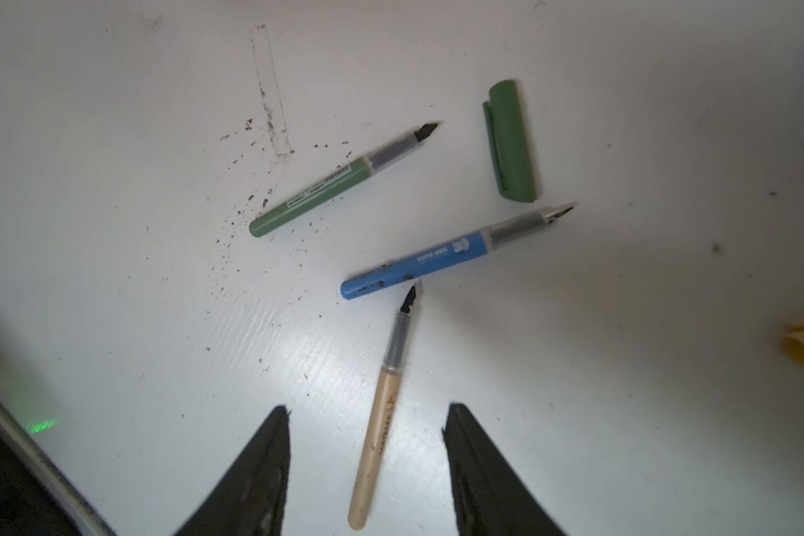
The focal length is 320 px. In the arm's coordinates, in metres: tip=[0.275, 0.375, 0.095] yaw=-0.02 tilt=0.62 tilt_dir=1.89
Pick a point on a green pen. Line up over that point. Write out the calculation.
Green pen: at (330, 185)
Where the gripper would land: (399, 359)
Gap right in the picture ≈ -0.037 m
Gap up in the picture ≈ 0.088 m
Picture right, in the arm's axes = (cos(yaw), sin(yaw)) = (cos(-0.02), sin(-0.02)) = (1.000, -0.020)
Picture up, in the arm's axes = (-sin(yaw), cos(yaw)) = (0.020, 1.000)
Move = gap right × picture right + gap up × picture up = -0.037 × (1.000, -0.020) + 0.088 × (0.020, 1.000) = (-0.035, 0.089) m
Target = tip + move = (0.275, 0.375) + (-0.035, 0.089) = (0.240, 0.464) m
Distance to move = √((-0.035)² + 0.089²) = 0.096 m
Lined up before the move (within 0.02 m)? 0.096 ≥ 0.02, so no
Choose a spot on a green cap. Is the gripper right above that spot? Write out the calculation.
Green cap: at (511, 140)
Where the gripper would land: (399, 359)
Gap right in the picture ≈ 0.058 m
Gap up in the picture ≈ 0.103 m
Picture right, in the arm's axes = (cos(yaw), sin(yaw)) = (cos(-0.02), sin(-0.02)) = (1.000, -0.020)
Picture up, in the arm's axes = (-sin(yaw), cos(yaw)) = (0.020, 1.000)
Move = gap right × picture right + gap up × picture up = 0.058 × (1.000, -0.020) + 0.103 × (0.020, 1.000) = (0.060, 0.102) m
Target = tip + move = (0.275, 0.375) + (0.060, 0.102) = (0.335, 0.477) m
Distance to move = √(0.060² + 0.102²) = 0.118 m
Lined up (within 0.02 m)? 0.118 ≥ 0.02, so no
